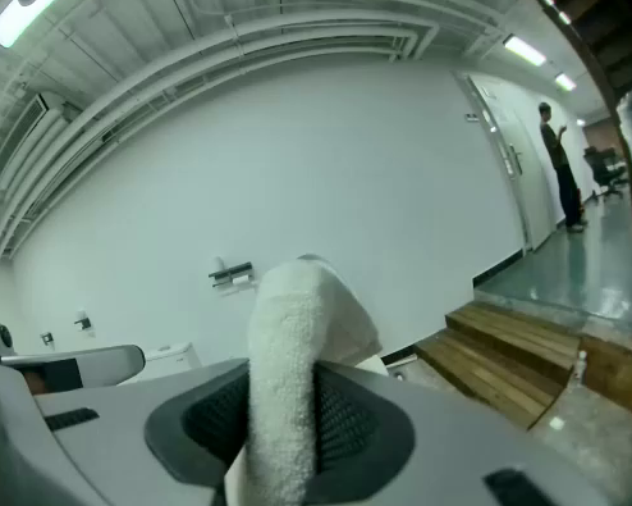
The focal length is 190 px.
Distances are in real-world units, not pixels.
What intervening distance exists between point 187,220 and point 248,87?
1.24 m

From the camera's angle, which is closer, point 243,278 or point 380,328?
point 243,278

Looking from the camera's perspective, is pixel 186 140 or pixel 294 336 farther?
pixel 186 140

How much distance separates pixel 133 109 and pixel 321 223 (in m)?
1.94

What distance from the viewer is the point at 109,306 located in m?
1.08

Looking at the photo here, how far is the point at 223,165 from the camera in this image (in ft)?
4.13

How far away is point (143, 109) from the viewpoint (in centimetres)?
108.3

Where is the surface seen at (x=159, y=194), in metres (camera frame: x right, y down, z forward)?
(-1.194, -0.487, 1.184)

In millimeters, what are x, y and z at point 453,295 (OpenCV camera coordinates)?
(1149, 328, 1458)

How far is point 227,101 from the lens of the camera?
128.0cm

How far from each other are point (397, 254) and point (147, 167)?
6.869 feet

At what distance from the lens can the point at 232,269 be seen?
3.801 feet

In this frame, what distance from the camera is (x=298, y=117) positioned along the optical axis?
1.35 metres

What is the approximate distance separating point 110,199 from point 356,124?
217.8 centimetres

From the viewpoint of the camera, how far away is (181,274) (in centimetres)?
118.9

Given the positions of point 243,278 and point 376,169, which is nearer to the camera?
point 243,278

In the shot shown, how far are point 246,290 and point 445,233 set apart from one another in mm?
1580

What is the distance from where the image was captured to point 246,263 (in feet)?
3.88

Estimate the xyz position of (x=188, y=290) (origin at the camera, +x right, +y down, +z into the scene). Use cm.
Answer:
(-91.3, 26.3, 119.2)

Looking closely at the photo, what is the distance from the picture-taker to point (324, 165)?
4.430 ft

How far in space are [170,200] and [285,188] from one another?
2.904 ft
